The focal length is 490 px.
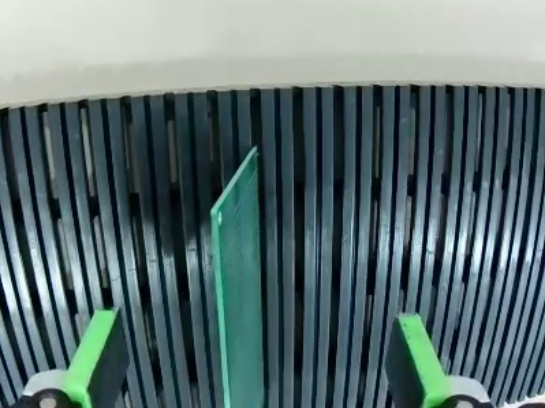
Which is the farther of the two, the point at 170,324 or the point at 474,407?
the point at 170,324

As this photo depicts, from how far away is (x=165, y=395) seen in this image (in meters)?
0.21

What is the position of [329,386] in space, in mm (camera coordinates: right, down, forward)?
(29, 89, 227)

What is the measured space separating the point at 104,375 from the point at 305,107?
11.8 centimetres

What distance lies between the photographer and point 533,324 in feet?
0.76

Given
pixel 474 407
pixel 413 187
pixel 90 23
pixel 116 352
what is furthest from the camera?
pixel 413 187

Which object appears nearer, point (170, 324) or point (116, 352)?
point (116, 352)

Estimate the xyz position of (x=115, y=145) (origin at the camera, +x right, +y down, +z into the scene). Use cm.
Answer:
(-5.8, -2.2, 17.5)

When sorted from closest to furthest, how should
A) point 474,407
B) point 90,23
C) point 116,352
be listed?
point 474,407
point 116,352
point 90,23

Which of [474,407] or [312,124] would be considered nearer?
[474,407]

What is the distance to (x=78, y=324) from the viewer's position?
196 mm

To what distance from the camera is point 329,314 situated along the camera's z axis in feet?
0.70

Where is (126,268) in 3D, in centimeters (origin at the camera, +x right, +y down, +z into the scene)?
(-5.9, 2.6, 19.0)

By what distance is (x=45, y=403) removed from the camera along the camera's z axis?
91mm

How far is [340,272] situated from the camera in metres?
0.20

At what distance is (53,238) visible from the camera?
0.591ft

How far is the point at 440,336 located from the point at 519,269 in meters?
0.05

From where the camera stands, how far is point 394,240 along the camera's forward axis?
0.668 ft

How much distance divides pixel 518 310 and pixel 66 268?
21.8 cm

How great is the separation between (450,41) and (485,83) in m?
0.03

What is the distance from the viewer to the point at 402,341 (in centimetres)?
12.6

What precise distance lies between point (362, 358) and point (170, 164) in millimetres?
129

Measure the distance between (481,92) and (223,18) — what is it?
113mm
